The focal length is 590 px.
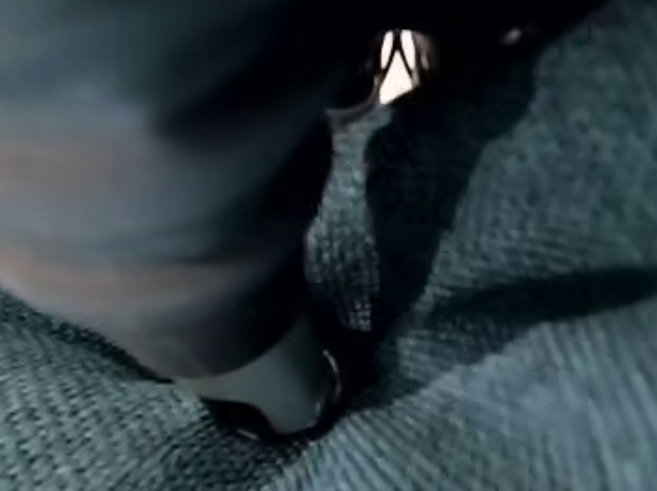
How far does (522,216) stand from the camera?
67mm

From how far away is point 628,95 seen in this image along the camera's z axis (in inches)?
2.47

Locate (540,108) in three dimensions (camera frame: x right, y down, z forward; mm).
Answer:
(23, -15, 68)

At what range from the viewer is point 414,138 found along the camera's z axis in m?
0.077

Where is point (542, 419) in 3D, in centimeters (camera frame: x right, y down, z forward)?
(2.0, 1.6, 5.2)

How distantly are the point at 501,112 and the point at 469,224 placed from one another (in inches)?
0.51

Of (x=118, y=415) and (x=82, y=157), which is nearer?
(x=82, y=157)

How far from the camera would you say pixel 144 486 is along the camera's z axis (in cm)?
7.4

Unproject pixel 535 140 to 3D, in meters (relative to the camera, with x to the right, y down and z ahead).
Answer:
(0.023, -0.011, 0.068)

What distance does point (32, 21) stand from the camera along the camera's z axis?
4.2 cm

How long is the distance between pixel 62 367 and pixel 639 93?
78 mm

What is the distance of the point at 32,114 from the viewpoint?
0.048 meters

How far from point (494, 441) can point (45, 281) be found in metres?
0.047

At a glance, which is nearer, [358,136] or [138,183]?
[138,183]

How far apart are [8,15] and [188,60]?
0.47 inches

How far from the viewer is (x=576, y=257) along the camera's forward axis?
0.062 m

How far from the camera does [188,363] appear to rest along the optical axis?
68mm

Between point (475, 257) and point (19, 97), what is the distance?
48 mm

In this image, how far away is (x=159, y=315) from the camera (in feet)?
0.197

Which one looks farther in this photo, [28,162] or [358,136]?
[358,136]

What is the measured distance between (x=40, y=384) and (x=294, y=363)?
0.037 meters
